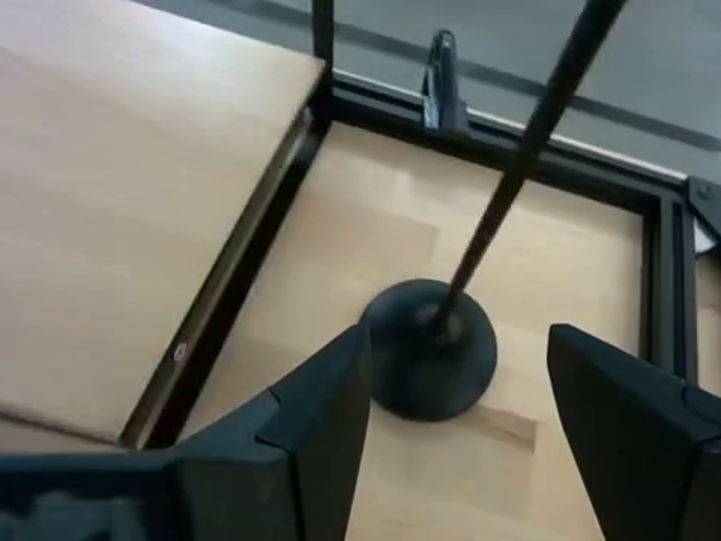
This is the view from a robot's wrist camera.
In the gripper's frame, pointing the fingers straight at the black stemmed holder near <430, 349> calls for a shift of 8 mm left and 58 mm down.
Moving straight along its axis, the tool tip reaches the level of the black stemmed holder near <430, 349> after 104 mm.
